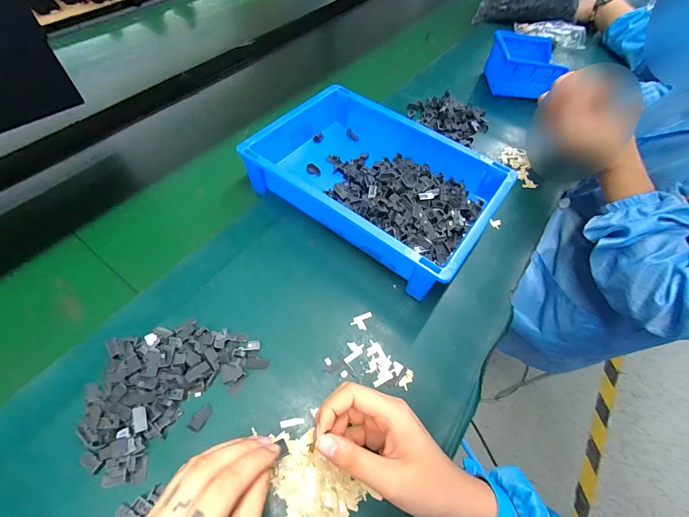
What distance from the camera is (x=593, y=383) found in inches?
41.45

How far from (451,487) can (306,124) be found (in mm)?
473

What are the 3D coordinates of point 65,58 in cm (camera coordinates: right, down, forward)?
(-51.9, -37.3, 59.3)

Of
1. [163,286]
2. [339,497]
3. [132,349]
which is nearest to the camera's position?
[339,497]

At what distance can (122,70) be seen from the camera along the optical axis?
64.0 cm

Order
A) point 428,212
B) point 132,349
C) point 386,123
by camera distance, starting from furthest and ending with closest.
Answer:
point 386,123 > point 428,212 > point 132,349

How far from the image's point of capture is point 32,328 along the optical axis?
0.34m

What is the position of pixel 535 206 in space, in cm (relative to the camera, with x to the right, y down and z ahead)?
(29.2, -7.9, 48.6)

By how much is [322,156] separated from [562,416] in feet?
3.52

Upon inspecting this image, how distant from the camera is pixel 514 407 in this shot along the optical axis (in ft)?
3.28

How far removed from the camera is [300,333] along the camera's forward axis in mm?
347

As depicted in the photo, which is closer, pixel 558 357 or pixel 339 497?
pixel 339 497

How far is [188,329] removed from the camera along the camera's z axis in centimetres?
33.0

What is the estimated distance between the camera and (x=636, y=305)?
0.39 m

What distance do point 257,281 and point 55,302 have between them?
0.725 ft

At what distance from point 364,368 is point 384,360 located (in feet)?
0.08

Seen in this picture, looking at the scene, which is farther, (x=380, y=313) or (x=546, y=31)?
(x=546, y=31)

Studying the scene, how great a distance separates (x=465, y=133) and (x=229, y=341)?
493 millimetres

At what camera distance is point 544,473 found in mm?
908

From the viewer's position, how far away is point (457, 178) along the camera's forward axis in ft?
1.53

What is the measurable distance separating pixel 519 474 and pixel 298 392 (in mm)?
212

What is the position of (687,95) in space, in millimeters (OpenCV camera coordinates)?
(469, -224, 435)

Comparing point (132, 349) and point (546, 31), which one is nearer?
point (132, 349)
